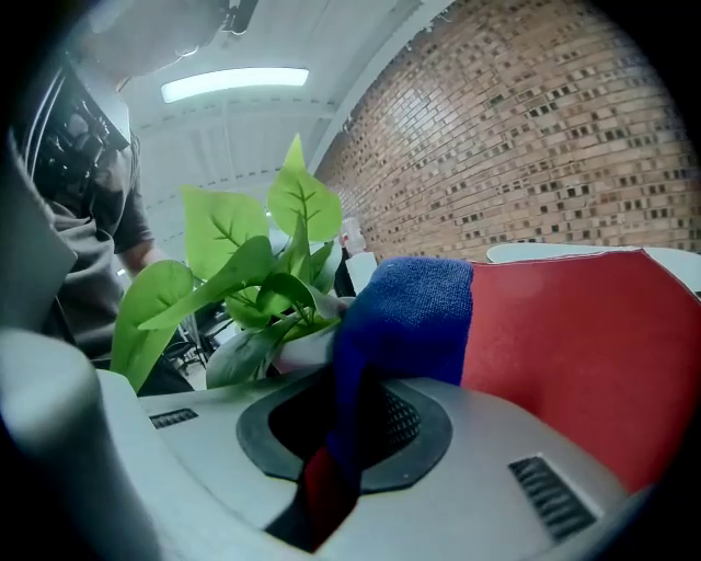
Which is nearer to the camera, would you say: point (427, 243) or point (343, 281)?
Point (427, 243)

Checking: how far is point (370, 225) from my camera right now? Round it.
217 cm

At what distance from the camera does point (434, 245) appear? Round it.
149 cm

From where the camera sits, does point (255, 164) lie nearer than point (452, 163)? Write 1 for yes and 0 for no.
0

